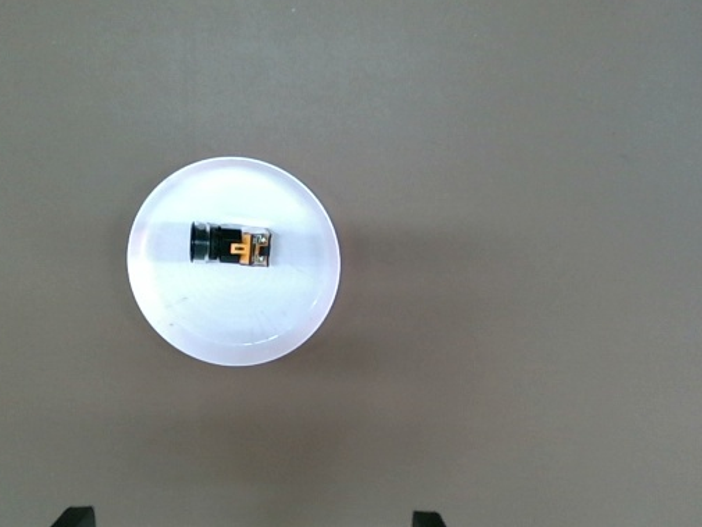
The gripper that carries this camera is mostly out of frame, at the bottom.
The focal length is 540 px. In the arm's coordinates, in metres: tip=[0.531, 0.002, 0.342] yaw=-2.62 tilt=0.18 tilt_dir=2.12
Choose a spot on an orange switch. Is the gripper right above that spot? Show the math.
Orange switch: pixel (232, 245)
Where the gripper would land: (275, 284)
Offset right in the image ≈ -0.035 m
Offset up in the image ≈ 0.042 m
Image right, in the arm's axes = (cos(yaw), sin(yaw)) = (cos(-2.62), sin(-2.62)) = (-0.867, -0.498)
Image up, in the arm's axes = (-sin(yaw), cos(yaw)) = (0.498, -0.867)
Move = offset right * image right + offset up * image up = -0.035 * (-0.867, -0.498) + 0.042 * (0.498, -0.867) = (0.051, -0.019) m
Goal = tip + move = (0.531, 0.002) + (0.051, -0.019) = (0.582, -0.017) m
Length of the move = sqrt(0.051^2 + (-0.019)^2) = 0.054 m
Lined up (within 0.02 m)? 0.054 >= 0.02, so no
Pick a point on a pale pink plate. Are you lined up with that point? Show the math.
Pale pink plate: pixel (180, 306)
Where the gripper would land: (275, 284)
Offset right in the image ≈ -0.089 m
Offset up in the image ≈ -0.019 m
Image right, in the arm's axes = (cos(yaw), sin(yaw)) = (cos(-2.62), sin(-2.62)) = (-0.867, -0.498)
Image up, in the arm's axes = (-sin(yaw), cos(yaw)) = (0.498, -0.867)
Move = offset right * image right + offset up * image up = -0.089 * (-0.867, -0.498) + (-0.019) * (0.498, -0.867) = (0.068, 0.061) m
Goal = tip + move = (0.531, 0.002) + (0.068, 0.061) = (0.599, 0.063) m
Length of the move = sqrt(0.068^2 + 0.061^2) = 0.091 m
Lined up (within 0.02 m)? 0.091 >= 0.02, so no
